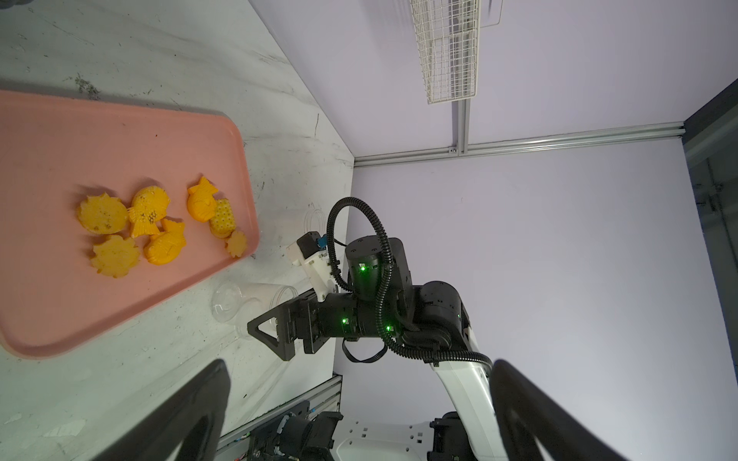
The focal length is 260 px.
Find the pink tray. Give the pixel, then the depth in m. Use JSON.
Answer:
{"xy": [60, 139], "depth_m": 0.249}

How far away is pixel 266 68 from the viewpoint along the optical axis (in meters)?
0.529

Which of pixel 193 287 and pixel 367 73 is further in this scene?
pixel 367 73

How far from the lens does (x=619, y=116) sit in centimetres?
70.2

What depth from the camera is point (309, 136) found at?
683 millimetres

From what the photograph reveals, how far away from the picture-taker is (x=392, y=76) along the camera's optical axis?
652 mm

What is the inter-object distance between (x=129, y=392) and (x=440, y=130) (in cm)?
88.5

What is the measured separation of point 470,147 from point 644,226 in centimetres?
49.9

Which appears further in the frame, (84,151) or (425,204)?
(425,204)

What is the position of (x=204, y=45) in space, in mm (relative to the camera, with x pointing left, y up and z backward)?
(244, 263, -397)

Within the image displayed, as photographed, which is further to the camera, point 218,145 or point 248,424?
point 248,424

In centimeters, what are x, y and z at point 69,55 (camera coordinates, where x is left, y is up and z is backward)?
(29.4, 16.1, -25.8)

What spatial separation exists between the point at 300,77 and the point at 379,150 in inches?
14.93

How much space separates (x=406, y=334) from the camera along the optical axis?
0.996 ft

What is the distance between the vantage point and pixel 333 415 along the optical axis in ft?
1.767

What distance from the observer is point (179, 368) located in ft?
1.182

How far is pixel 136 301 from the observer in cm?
31.0

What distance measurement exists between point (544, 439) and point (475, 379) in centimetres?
28.1
